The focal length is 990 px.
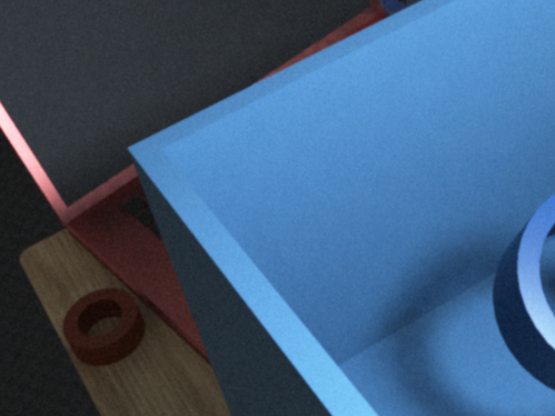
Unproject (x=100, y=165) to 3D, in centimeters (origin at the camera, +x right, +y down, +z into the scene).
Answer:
(-13.8, -3.3, 76.8)

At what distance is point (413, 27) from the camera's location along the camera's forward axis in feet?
1.633

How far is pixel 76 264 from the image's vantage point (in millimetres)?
740

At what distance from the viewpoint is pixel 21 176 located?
7.621 ft

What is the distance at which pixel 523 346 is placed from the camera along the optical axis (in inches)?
17.90

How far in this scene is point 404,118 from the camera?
1.741 feet

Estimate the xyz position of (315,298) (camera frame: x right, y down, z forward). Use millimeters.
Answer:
(22, 53, 576)

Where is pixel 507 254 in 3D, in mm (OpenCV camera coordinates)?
(108, 22, 468)

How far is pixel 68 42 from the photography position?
0.757m

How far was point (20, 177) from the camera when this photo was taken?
2321 millimetres

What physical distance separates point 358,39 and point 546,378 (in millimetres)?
186

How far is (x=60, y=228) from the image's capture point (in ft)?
7.087

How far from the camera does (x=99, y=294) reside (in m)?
0.685
